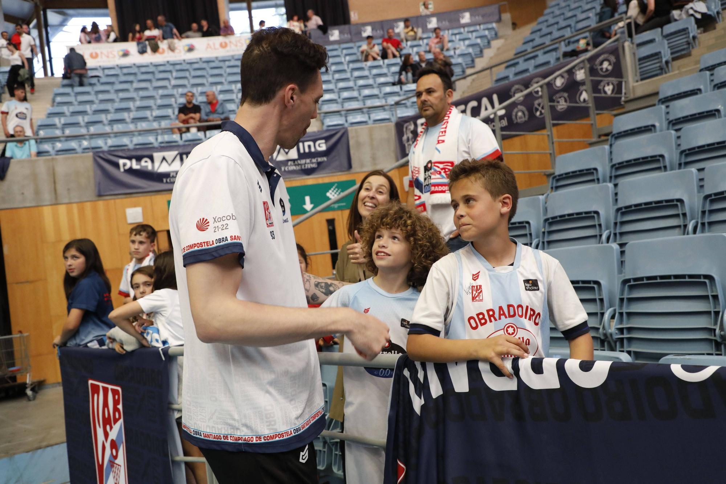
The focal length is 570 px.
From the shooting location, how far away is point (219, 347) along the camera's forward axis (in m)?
1.14

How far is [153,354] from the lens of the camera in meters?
2.43

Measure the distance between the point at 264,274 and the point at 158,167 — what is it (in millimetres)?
8422

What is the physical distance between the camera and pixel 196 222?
103cm

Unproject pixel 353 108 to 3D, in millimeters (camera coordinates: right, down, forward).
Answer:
(-161, -2229, 9500)

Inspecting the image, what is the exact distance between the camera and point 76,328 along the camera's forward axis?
3.19 m

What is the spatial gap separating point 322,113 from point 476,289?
8.89 metres

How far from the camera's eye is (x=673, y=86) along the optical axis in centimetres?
535

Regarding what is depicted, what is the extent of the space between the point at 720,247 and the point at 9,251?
9096mm

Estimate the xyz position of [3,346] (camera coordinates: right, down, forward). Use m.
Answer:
(-4.87, 1.42, 7.71)

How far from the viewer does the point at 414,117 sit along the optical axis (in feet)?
28.8

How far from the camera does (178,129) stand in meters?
10.1

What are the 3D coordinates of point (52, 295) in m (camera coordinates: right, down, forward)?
(-4.70, 0.81, 8.62)

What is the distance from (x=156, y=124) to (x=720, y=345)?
10.1 metres

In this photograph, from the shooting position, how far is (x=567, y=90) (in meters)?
6.45

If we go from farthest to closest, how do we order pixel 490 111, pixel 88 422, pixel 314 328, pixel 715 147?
pixel 490 111, pixel 715 147, pixel 88 422, pixel 314 328

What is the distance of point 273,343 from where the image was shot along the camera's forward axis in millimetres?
1052

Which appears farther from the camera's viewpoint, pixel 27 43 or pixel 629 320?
pixel 27 43

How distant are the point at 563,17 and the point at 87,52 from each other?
37.0 ft

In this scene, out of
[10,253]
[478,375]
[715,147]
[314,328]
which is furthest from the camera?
[10,253]

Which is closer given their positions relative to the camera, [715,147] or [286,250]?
[286,250]

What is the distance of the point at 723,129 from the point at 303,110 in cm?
400

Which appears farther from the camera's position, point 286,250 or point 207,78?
point 207,78
